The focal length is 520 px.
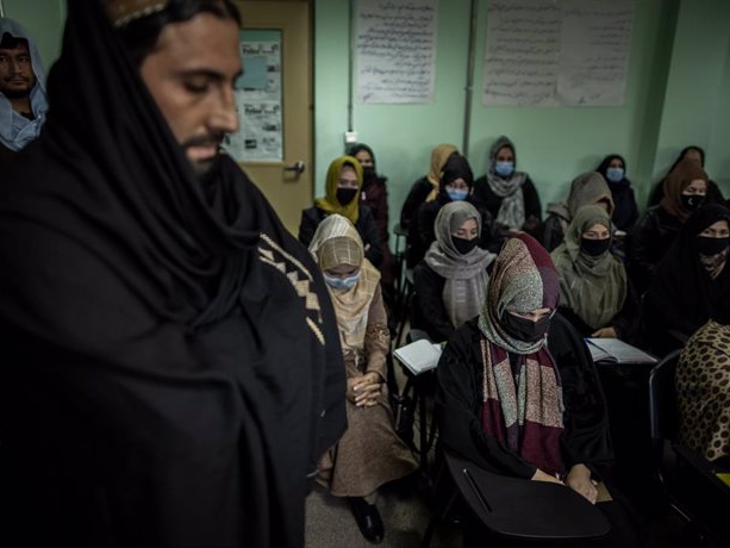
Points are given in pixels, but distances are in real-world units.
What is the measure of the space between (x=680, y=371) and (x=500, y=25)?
332 centimetres

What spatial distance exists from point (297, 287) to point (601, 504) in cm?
127

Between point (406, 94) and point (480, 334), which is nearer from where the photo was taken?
point (480, 334)

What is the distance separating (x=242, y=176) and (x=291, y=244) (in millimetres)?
153

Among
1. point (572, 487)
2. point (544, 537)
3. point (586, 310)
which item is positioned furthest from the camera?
point (586, 310)

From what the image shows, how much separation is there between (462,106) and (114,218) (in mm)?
4103

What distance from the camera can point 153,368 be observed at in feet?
1.86

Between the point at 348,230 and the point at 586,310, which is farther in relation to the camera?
the point at 586,310

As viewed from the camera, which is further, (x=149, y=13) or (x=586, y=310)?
(x=586, y=310)

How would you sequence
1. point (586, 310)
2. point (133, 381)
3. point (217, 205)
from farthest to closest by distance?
point (586, 310) → point (217, 205) → point (133, 381)

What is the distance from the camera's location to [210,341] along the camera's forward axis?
0.63 meters

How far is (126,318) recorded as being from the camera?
0.56 m

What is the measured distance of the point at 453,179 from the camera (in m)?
3.70

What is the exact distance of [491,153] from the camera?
14.3 ft

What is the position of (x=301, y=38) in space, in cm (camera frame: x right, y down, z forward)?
(-49, -182, 400)

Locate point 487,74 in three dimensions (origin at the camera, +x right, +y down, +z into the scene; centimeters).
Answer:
(99, -162, 422)

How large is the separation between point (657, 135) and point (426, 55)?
201 cm

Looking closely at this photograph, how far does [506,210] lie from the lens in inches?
168

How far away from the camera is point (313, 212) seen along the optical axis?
3465mm

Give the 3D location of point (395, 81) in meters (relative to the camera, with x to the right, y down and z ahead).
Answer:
(0.24, -1.53, 4.14)

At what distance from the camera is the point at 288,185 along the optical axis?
4333 millimetres

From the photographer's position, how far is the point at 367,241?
3.59m

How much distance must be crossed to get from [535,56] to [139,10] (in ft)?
13.9
